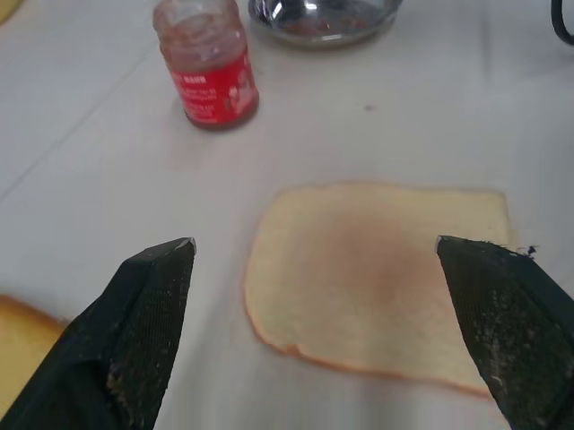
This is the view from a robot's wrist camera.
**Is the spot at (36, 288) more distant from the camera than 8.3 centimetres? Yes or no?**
yes

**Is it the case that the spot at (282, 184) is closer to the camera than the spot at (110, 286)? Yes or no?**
no

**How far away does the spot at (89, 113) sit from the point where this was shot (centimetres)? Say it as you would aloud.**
thirty centimetres

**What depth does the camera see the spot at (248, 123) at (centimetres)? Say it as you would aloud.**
twenty-seven centimetres

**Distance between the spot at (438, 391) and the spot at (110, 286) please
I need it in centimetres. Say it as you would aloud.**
fourteen centimetres

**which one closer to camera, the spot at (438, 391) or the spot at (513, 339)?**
the spot at (513, 339)

